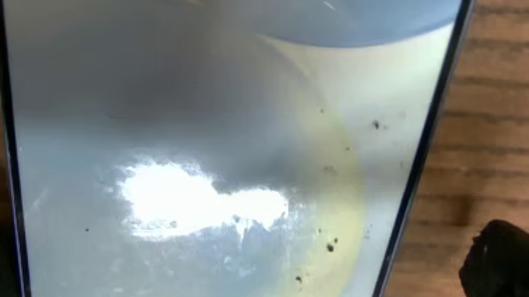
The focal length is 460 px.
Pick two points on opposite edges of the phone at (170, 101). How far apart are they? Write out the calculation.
True size ≈ 8.2 cm
Edges: (2, 101), (440, 101)
Size in the image = 440 − 2 = 438 px
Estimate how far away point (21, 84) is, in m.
0.080
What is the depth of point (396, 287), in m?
0.110
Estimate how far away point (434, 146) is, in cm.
9.4
